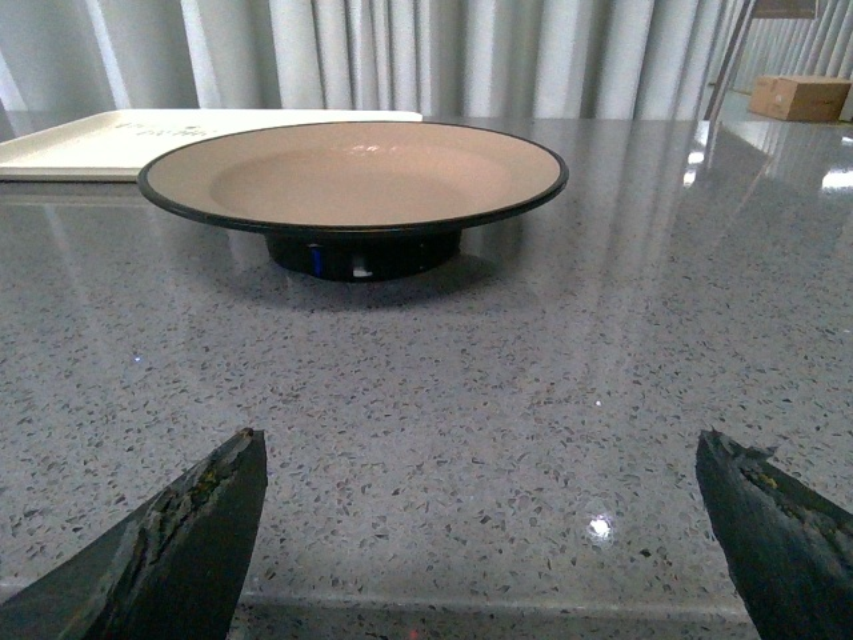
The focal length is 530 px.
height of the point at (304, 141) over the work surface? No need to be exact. 4 cm
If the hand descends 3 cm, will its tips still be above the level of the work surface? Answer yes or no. Yes
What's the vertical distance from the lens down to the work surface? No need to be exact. 12 cm
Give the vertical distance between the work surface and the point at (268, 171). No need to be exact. 3 cm
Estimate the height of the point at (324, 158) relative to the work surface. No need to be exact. 3 cm
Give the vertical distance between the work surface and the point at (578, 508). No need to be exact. 0 cm
